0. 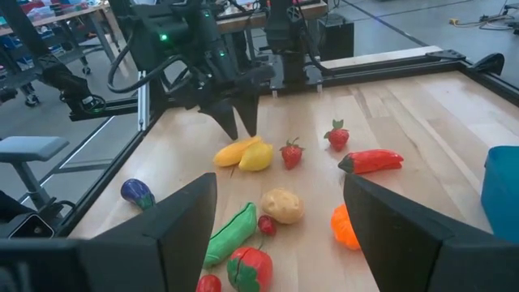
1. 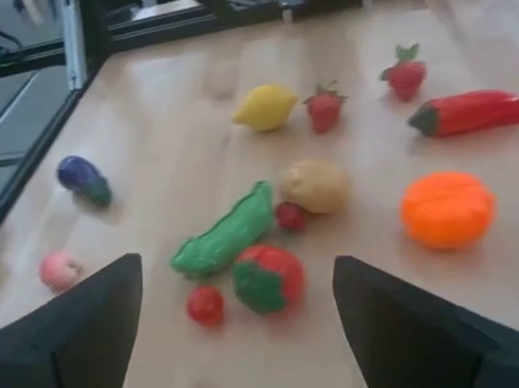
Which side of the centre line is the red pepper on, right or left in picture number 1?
Right

